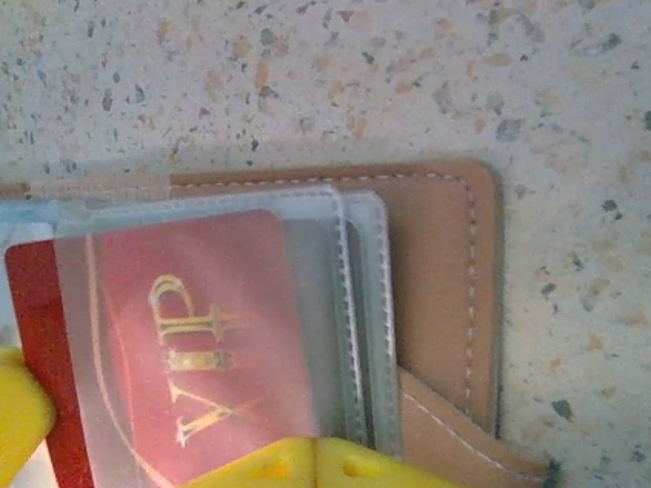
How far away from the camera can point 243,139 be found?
0.359 feet

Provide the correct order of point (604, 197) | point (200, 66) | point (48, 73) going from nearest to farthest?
point (604, 197), point (200, 66), point (48, 73)

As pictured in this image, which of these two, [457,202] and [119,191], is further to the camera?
[119,191]

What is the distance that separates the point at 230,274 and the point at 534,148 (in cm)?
4.8

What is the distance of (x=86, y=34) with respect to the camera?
12.9 cm

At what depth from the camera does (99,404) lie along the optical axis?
0.11 m

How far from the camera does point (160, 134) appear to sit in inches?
4.71

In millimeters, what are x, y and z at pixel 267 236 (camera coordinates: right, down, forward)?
(-9, -1, 89)

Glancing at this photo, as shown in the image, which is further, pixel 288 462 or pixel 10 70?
pixel 10 70

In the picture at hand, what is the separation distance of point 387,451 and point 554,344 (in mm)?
30

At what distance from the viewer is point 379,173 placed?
0.315 ft

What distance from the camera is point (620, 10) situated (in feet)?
0.25

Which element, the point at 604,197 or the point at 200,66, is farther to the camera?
the point at 200,66

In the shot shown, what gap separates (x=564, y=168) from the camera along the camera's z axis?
0.08 m

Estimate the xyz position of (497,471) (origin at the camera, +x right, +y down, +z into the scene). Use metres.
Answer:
(0.025, 0.033, 0.087)

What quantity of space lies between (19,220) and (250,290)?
0.186ft

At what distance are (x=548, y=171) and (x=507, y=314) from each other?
21mm

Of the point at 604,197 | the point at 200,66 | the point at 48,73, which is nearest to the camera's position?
the point at 604,197

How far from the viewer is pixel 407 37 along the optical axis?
92 mm

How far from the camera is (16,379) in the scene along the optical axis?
0.11 metres

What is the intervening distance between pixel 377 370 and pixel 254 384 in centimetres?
1.9

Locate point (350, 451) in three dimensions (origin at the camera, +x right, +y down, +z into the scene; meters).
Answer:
(0.003, 0.029, 0.084)

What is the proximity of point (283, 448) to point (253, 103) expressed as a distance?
0.06 metres
